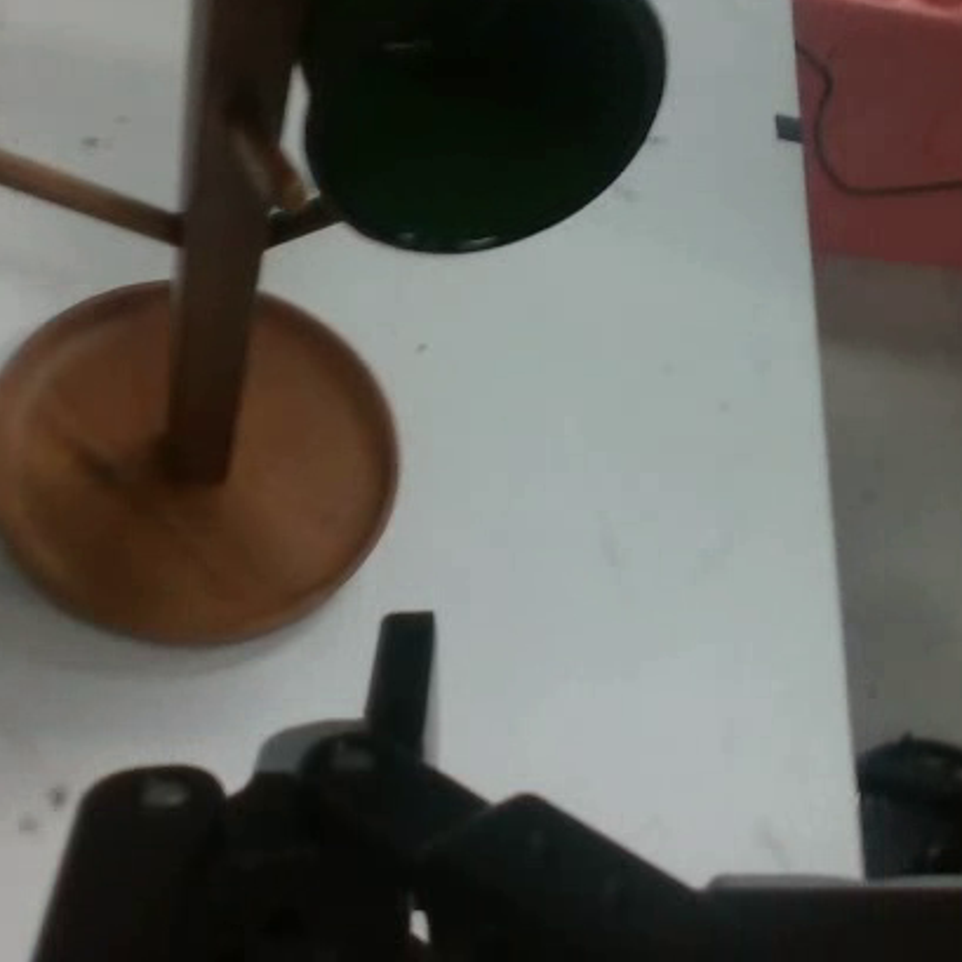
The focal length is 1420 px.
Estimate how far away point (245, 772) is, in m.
0.482
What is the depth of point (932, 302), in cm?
151.1
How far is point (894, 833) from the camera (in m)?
1.047
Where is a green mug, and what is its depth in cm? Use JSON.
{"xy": [473, 67], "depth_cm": 40.6}
